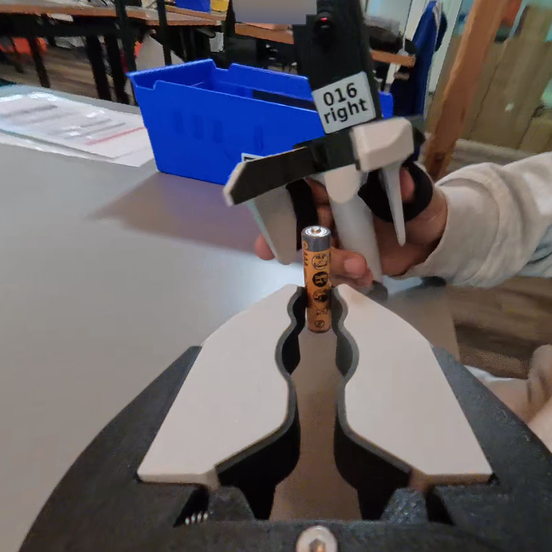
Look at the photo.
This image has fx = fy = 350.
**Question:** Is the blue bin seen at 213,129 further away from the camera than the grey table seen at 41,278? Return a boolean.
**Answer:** true

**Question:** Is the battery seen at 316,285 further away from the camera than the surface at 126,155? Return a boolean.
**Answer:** false

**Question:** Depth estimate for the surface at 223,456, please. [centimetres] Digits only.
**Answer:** 6.5

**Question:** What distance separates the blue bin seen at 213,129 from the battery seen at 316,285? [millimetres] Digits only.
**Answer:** 343

